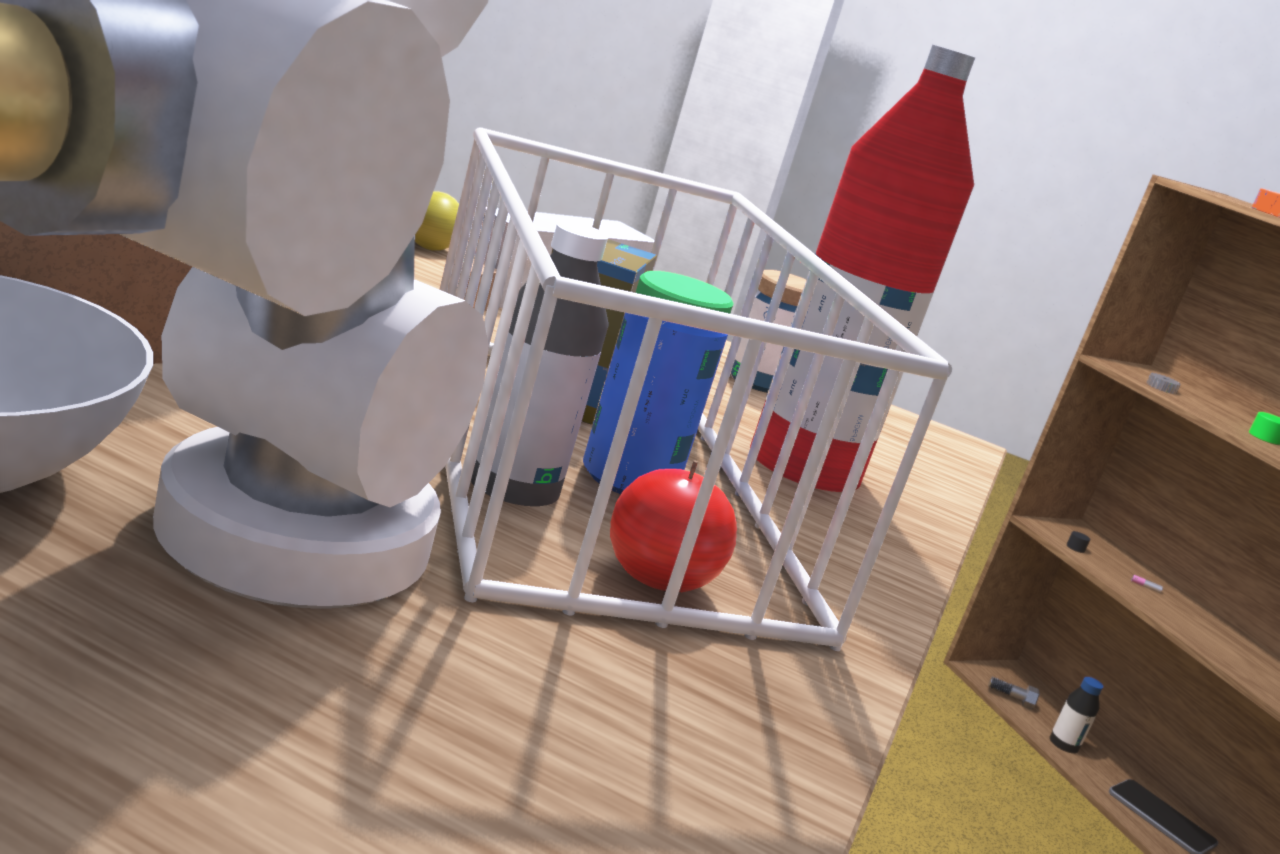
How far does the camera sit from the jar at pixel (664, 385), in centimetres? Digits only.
73.4
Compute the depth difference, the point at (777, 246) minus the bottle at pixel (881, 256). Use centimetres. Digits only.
260.7
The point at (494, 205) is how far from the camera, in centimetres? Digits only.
75.1
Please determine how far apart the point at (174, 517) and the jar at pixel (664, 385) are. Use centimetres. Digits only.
30.1
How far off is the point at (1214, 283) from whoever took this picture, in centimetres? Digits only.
185.8
